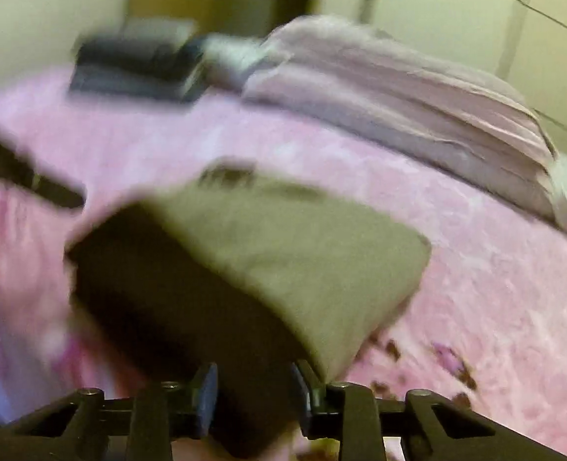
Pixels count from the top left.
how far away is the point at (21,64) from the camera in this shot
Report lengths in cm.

Approximately 136.1 cm.

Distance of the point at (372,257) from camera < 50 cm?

yep

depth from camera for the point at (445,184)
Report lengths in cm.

About 70.7 cm from the camera.

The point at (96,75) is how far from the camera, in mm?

I'd say 734 mm.

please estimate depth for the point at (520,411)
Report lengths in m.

0.219 m from the camera.

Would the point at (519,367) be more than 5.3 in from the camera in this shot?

yep

